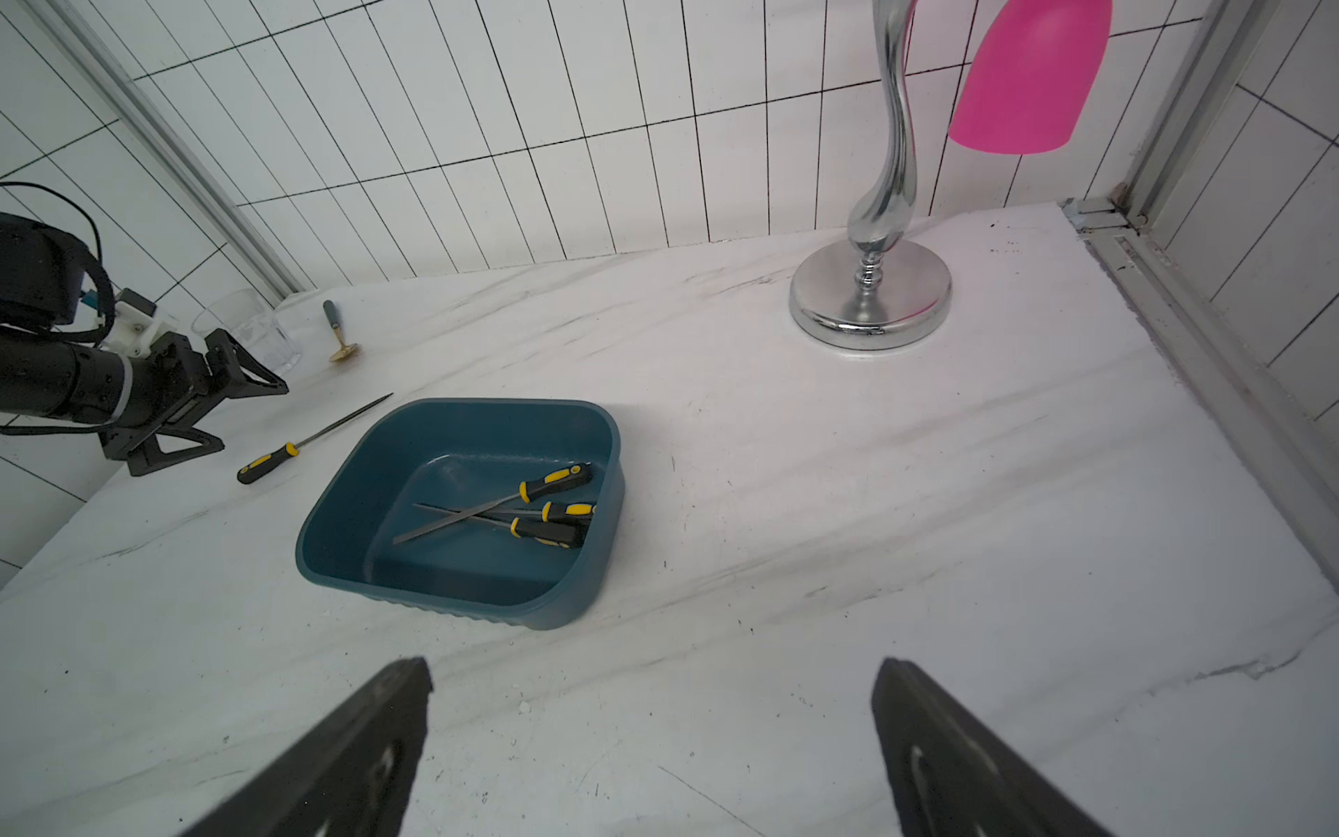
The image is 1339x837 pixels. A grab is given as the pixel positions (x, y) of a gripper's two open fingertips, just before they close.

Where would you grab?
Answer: [[398, 655], [447, 576]]

